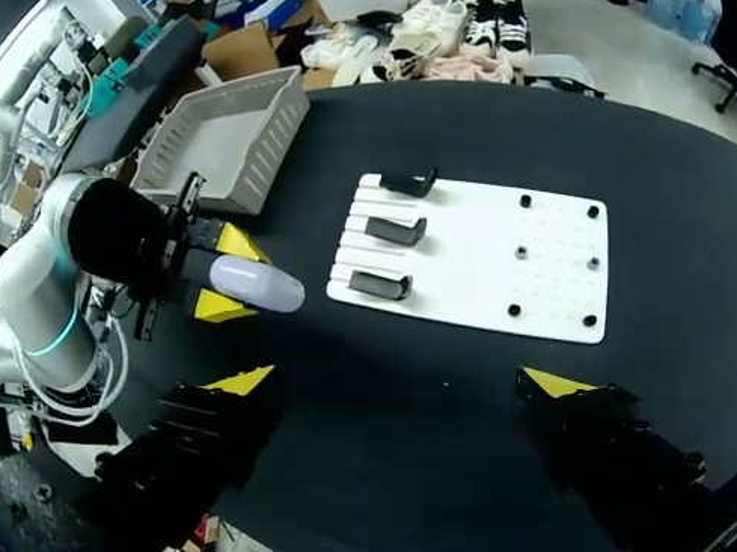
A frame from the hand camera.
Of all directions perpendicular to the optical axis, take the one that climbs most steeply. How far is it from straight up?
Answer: 65°
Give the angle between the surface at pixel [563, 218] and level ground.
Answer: 1°
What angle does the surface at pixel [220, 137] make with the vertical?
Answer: 89°
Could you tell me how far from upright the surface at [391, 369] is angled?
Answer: 90°
